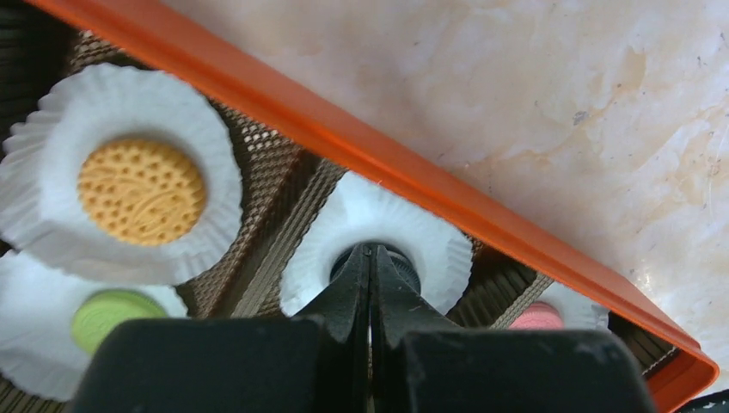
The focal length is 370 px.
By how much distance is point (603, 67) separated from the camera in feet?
0.535

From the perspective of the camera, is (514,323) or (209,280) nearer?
(209,280)

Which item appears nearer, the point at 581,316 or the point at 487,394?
the point at 487,394

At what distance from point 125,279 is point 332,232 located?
98mm

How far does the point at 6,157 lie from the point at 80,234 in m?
0.039

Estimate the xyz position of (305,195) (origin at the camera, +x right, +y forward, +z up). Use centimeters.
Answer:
(-2.8, 15.9, 0.5)

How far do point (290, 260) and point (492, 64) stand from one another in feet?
0.409

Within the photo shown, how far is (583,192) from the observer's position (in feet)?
0.631

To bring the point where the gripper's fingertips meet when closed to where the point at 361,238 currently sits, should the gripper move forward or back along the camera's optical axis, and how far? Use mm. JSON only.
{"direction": "forward", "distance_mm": 24}

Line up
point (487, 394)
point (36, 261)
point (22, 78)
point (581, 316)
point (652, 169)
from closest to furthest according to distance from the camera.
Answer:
point (487, 394) < point (22, 78) < point (36, 261) < point (652, 169) < point (581, 316)

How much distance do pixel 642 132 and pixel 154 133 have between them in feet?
0.721

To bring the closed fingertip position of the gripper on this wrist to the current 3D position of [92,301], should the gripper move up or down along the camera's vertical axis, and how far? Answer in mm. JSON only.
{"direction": "down", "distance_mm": 25}

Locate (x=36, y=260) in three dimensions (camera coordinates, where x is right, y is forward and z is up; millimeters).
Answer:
(-152, 167, -24)

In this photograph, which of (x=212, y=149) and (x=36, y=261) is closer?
(x=212, y=149)

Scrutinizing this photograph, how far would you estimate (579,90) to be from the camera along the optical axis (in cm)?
16.7

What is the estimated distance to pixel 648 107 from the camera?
0.571 feet

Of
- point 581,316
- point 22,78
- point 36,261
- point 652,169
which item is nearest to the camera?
point 22,78

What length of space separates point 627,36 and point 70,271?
26.9 centimetres

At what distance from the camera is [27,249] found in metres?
0.163

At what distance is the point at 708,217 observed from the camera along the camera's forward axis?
20.8 cm

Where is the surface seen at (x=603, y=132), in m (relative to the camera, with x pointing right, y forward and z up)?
(0.112, 0.178, 0.036)

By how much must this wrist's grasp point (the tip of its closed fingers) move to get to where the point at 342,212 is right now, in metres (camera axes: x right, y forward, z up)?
(-0.013, 0.019, 0.017)

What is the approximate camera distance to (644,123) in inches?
6.98

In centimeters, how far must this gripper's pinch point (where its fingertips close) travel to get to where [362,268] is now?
3.3

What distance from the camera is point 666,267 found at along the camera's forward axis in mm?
222

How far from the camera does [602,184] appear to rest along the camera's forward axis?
0.627 feet

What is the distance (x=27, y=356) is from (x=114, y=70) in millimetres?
147
